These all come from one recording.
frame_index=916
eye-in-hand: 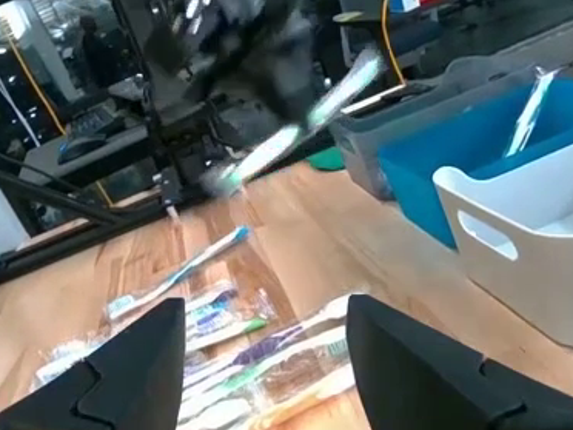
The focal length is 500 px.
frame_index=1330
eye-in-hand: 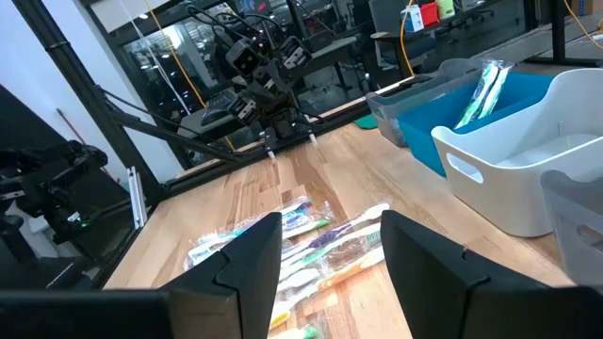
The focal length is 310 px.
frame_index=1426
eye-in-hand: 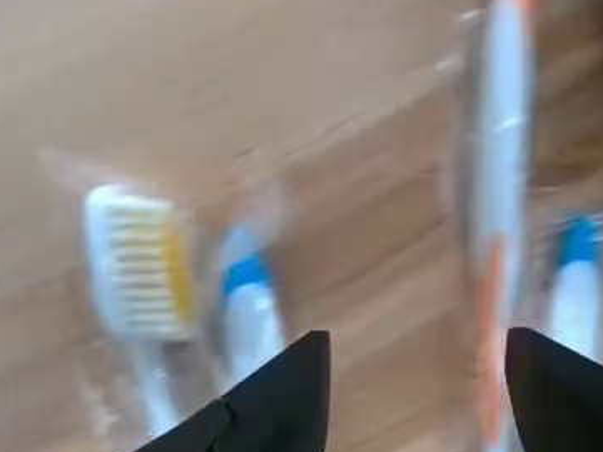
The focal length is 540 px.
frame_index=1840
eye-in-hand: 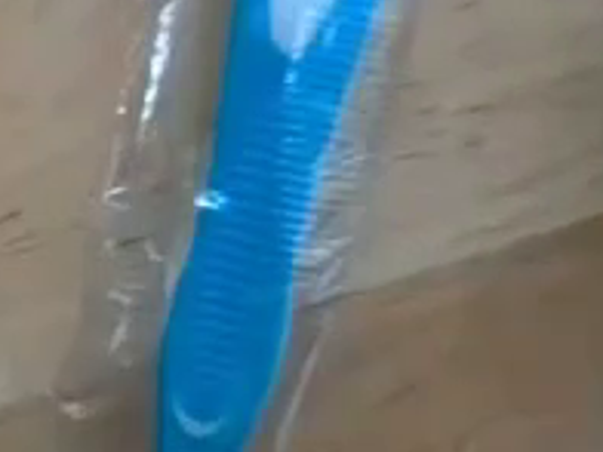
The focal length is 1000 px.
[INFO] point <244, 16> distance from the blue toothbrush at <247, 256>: 22 mm
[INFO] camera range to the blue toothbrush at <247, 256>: 99 mm
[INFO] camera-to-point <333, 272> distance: 106 mm
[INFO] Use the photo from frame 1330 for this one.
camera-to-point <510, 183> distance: 250 mm
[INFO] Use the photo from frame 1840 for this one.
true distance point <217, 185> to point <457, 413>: 41 mm
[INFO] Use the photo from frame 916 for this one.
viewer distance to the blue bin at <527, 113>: 487 mm
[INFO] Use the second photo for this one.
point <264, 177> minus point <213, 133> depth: -476 mm
